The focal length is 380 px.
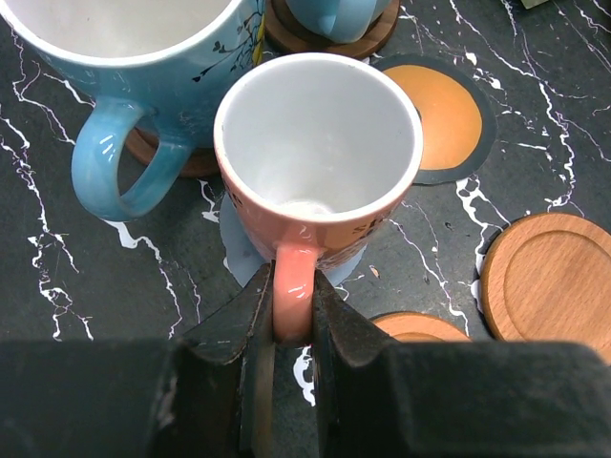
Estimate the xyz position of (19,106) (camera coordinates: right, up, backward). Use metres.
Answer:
(-0.162, 0.073, -0.214)

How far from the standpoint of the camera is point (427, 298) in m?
0.21

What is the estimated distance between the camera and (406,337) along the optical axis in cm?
19.8

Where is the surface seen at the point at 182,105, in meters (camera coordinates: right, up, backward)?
(-0.041, 0.045, -0.132)

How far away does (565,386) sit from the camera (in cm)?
3.1

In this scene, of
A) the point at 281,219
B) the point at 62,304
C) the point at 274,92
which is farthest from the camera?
the point at 62,304

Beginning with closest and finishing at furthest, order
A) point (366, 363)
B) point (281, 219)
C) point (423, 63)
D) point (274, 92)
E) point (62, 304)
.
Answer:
point (366, 363), point (281, 219), point (274, 92), point (62, 304), point (423, 63)

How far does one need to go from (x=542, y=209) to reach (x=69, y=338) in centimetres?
27.5

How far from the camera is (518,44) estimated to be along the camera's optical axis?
233 millimetres

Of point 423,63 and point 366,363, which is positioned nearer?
point 366,363

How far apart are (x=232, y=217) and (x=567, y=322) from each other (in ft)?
0.63

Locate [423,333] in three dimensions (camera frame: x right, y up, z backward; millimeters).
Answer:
(66, -54, -198)

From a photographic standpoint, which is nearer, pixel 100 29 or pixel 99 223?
pixel 100 29

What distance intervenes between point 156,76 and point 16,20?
40mm

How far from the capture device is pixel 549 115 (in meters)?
0.23

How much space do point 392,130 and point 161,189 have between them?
3.89 inches

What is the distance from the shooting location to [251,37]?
12.7 cm

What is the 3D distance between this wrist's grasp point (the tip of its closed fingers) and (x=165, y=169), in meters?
0.08

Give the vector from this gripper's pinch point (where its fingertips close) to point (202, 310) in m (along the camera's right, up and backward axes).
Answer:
(-0.050, -0.024, -0.052)

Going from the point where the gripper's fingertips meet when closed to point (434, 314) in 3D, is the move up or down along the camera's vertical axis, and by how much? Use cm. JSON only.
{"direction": "down", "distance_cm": 2.7}

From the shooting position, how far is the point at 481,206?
0.22 metres

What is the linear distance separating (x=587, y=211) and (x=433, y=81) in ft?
0.39

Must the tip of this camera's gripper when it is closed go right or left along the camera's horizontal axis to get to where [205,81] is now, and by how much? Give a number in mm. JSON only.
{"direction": "left", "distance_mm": 29}

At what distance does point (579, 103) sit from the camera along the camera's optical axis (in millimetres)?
228

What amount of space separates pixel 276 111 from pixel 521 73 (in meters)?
0.18

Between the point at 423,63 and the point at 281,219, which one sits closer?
the point at 281,219

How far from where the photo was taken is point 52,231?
8.06 inches
